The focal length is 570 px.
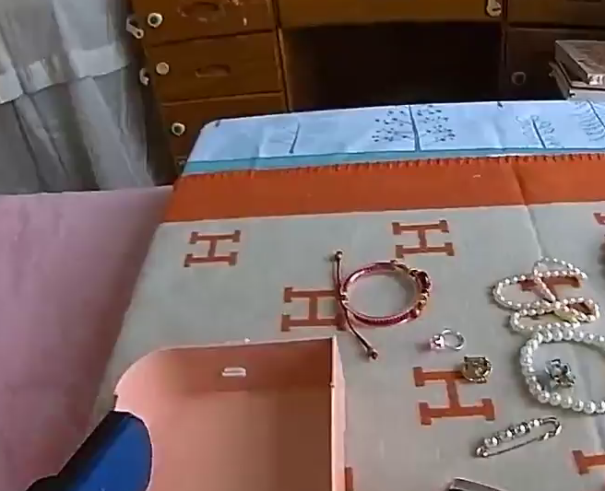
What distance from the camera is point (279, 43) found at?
1.22m

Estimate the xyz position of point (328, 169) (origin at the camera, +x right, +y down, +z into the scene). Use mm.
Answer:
(27, -78, 586)

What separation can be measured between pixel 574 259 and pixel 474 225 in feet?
0.30

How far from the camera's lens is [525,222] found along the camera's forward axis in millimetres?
456

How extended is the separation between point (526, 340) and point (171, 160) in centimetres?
131.0

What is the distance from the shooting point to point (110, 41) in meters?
1.29

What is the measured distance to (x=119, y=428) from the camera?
0.351ft

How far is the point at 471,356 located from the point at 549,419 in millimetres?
71

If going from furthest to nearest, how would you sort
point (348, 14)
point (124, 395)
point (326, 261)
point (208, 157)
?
1. point (348, 14)
2. point (208, 157)
3. point (326, 261)
4. point (124, 395)

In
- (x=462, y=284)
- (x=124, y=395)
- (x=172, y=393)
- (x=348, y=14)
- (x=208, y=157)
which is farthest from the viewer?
(x=348, y=14)

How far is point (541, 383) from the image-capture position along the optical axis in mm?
326

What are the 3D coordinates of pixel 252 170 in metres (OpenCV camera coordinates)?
(-0.055, -0.081, 0.615)

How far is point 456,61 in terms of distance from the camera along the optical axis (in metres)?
1.24

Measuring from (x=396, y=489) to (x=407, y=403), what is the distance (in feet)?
0.20

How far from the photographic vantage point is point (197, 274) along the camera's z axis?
48.7 cm

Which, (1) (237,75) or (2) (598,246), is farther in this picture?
(1) (237,75)

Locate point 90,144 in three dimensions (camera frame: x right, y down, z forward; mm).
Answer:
(-533, -251, 1335)

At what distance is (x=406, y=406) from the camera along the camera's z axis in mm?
338

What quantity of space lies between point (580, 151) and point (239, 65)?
0.91 m

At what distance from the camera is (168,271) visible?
19.75 inches

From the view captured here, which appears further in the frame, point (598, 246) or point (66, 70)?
point (66, 70)

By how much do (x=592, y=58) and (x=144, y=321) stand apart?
974mm
